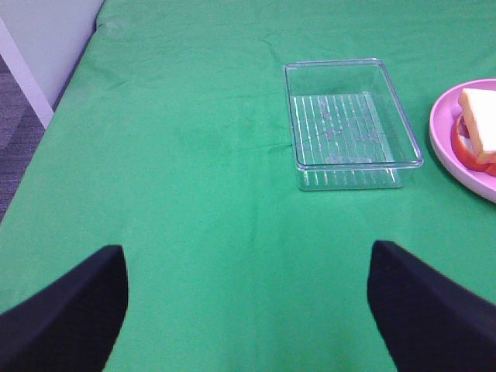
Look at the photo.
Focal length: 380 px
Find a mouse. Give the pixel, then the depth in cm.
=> Mouse not visible
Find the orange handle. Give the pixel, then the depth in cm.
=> Orange handle not visible
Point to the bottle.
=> Not found
Work out how far left or right the sandwich at (480, 132) is from the claw.
=> Right: 26.0 centimeters
